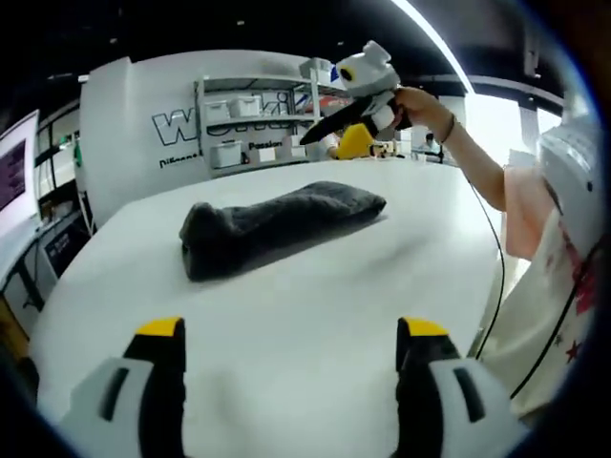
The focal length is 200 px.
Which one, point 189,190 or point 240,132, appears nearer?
point 189,190

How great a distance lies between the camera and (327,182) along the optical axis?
1.536 feet

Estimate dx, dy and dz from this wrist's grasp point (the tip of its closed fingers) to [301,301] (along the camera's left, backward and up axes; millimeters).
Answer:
(-4, -67, -22)

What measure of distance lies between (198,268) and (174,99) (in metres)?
2.661

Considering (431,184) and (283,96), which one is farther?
(283,96)

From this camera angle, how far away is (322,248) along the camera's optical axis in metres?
0.285

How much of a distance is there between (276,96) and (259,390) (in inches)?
130.53

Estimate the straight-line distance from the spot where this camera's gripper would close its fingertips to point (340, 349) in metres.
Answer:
0.058

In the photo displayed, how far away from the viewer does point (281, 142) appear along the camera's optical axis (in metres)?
2.758

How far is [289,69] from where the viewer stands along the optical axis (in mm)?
2554

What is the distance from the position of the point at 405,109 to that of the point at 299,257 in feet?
0.869

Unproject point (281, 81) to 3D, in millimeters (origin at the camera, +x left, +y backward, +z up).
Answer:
(248, -2198, 2010)

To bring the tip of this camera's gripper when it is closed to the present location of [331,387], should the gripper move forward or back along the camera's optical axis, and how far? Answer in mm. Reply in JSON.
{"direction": "back", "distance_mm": 20}

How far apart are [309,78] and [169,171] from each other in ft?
7.820

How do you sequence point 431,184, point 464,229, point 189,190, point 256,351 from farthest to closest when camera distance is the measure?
point 189,190, point 431,184, point 464,229, point 256,351

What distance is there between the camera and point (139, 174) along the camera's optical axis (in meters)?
1.796

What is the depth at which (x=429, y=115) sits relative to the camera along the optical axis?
0.206 metres

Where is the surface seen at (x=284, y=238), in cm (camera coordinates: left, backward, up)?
(2.0, -28.3, -1.3)

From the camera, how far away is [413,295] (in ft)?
0.584

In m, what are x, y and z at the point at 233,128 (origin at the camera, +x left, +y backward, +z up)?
(0.867, -2.310, 1.322)

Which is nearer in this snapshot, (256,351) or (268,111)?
(256,351)

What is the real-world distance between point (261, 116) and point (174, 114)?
1127mm

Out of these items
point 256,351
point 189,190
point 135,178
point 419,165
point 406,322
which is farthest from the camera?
point 135,178

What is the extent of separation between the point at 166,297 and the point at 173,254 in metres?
0.118

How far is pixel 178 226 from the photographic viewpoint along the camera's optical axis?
1.329 ft

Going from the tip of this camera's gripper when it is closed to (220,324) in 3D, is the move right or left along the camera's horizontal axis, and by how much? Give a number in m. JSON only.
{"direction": "left", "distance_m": 0.072}

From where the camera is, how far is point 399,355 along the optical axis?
0.257 ft
